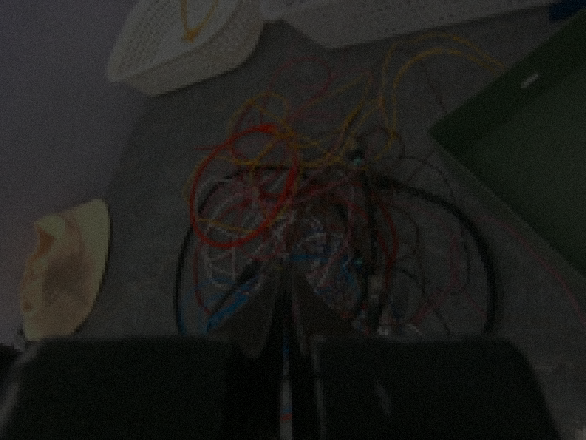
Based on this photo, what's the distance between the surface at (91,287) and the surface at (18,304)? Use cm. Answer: 22.9 cm
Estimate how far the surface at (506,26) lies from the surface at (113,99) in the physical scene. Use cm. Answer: 74.3 cm
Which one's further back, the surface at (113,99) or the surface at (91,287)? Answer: The surface at (113,99)
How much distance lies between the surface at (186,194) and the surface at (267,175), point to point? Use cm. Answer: 15.9 cm
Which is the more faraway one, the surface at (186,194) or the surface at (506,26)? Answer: The surface at (186,194)
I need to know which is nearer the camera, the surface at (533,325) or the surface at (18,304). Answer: The surface at (533,325)
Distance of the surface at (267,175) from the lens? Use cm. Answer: 47.1 cm
